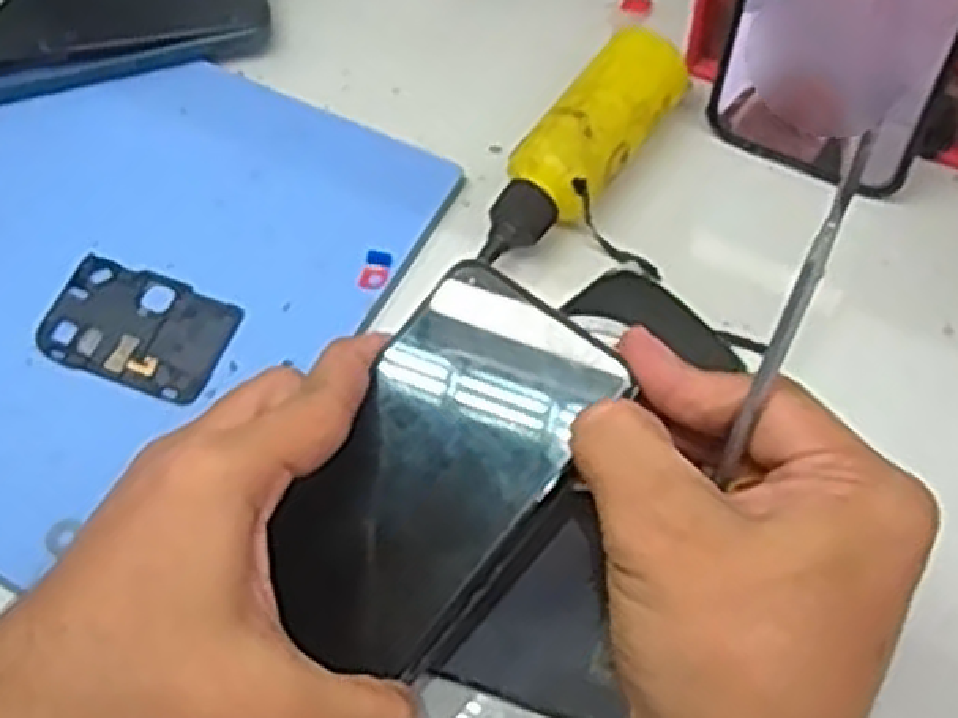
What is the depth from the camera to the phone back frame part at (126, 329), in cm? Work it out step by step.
Opposite edges: (51, 304), (220, 361)
Actual size across the view ~ 6.6 cm
Apparent size = sqrt((220 - 51)**2 + (361 - 304)**2) = 178 px
Focal length ~ 1190 px
Depth = focal length * actual size / apparent size = 1190 * 6.6 / 178 = 44.1 cm
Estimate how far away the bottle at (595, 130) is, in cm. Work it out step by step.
Opposite edges: (665, 40), (485, 263)
Actual size across the view ~ 11.1 cm
Apparent size = sqrt((665 - 485)**2 + (263 - 40)**2) = 287 px
Depth = focal length * actual size / apparent size = 1190 * 11.1 / 287 = 46.0 cm
